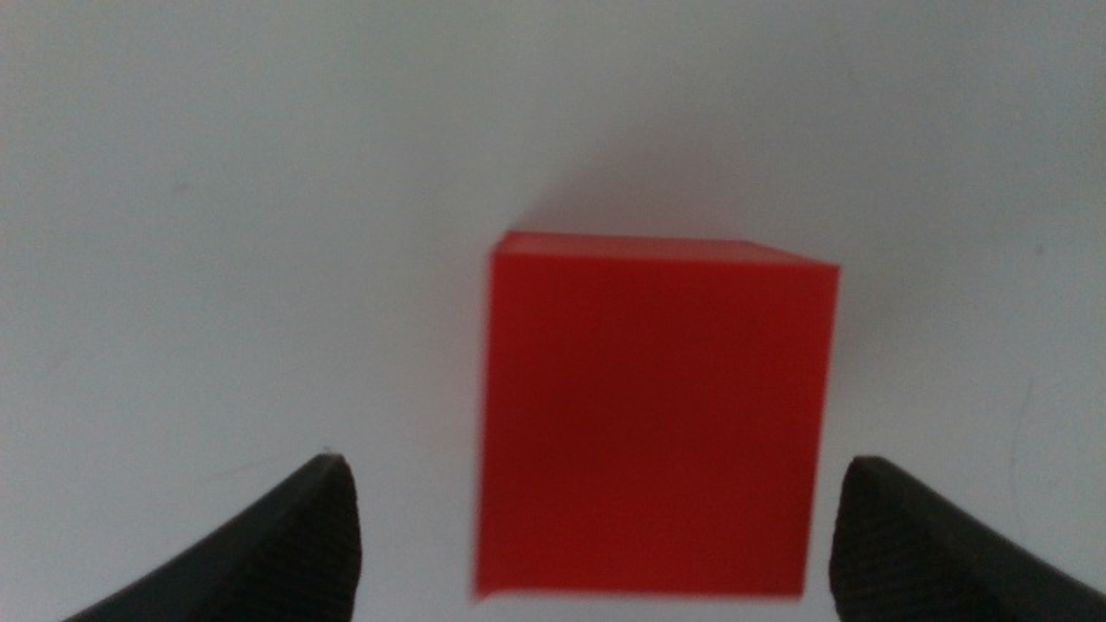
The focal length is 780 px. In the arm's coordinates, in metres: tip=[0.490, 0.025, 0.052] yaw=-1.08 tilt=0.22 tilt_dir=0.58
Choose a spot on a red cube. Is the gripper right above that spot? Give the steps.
Red cube: at (659, 336)
Spot straight below the gripper: (596, 518)
Error right in the picture: about 0.008 m
Error up in the picture: about 0.030 m
Picture right, in the arm's axes = (cos(yaw), sin(yaw)) = (cos(-1.08), sin(-1.08)) = (0.471, -0.882)
Picture up, in the arm's axes = (-sin(yaw), cos(yaw)) = (0.882, 0.471)
Move = error right * picture right + error up * picture up = 0.008 * (0.471, -0.882) + 0.030 * (0.882, 0.471) = (0.030, 0.007) m
Target = tip + move = (0.490, 0.025) + (0.030, 0.007) = (0.520, 0.032) m
Distance to move = sqrt(0.030^2 + 0.007^2) = 0.031 m
Lined up (within 0.02 m)? 0.031 >= 0.02, so no
